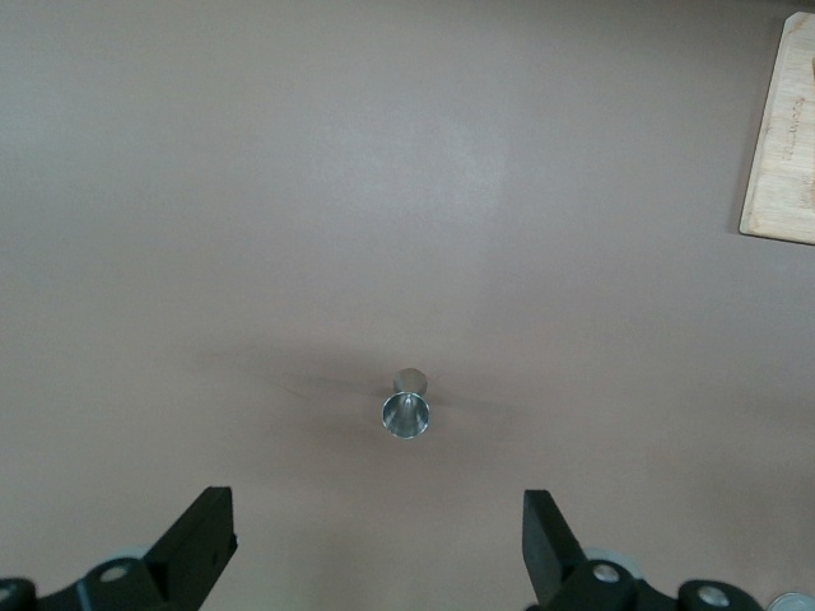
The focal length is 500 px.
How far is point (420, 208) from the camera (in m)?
0.571
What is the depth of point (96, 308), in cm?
59.5
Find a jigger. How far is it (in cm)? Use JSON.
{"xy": [405, 413], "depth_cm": 51.6}
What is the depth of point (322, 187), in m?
0.570
